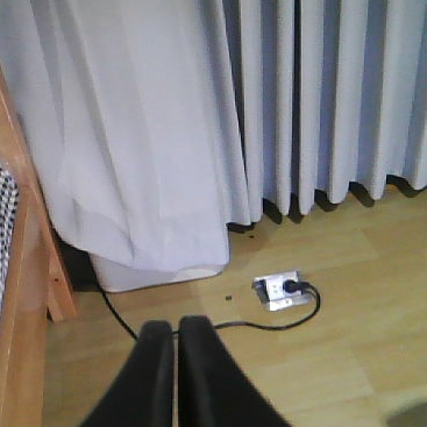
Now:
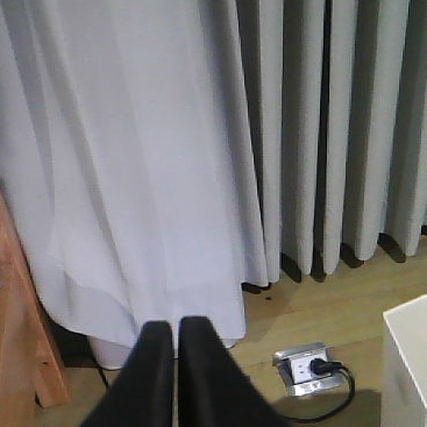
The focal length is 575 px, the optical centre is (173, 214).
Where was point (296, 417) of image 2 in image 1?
[269, 324]
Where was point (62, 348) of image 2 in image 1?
[71, 273]
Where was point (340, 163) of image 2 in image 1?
[312, 112]
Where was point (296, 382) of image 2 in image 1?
[270, 299]
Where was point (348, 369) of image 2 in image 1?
[315, 288]
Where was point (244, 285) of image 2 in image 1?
[230, 225]
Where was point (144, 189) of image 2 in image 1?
[141, 126]
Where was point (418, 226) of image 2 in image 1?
[384, 173]
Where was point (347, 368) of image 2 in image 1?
[314, 287]
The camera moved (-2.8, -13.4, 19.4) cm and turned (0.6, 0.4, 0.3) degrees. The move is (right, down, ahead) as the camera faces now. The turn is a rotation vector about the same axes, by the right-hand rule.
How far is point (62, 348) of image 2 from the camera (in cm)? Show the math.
Match in image 1: (71, 273)
Lens distortion: small
With the camera's turn undone = (71, 273) rotated by (-0.6, -0.4, -0.3) degrees = (67, 280)
Disparity in y = 280 - 348 = -68 px
Pixels from centre = 280 - 214 = 66 px
Depth = (focal length * move down - pixels from centre * move ahead) / disparity = (575 * (-13.4) - 66 * 19.4) / (-68) = (-7705 - 1280.4) / (-68) = -8985.4 / (-68) = 132.1 cm
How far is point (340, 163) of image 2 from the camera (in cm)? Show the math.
Match in image 1: (312, 112)
Lens distortion: small
With the camera's turn undone = (312, 112) rotated by (-0.6, -0.4, -0.3) degrees = (307, 118)
Disparity in y = 118 - 163 = -45 px
Pixels from centre = 118 - 214 = -96 px
Depth = (focal length * move down - pixels from centre * move ahead) / disparity = (575 * (-13.4) - (-96) * 19.4) / (-45) = (-7705 - (-1862.4)) / (-45) = -5842.6 / (-45) = 129.8 cm
